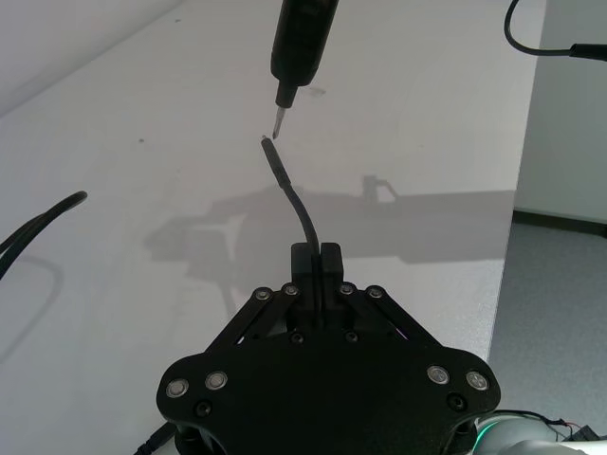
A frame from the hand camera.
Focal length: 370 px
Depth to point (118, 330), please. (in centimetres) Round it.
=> Depth: 28 cm.
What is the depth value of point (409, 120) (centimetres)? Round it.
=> I'd say 41 cm.
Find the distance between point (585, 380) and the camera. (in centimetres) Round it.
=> 88 cm from the camera.
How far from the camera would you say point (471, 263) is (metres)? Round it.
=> Approximately 0.29 m.
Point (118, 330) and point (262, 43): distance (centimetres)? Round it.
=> It comes to 44 cm.
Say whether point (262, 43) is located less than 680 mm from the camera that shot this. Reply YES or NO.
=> YES
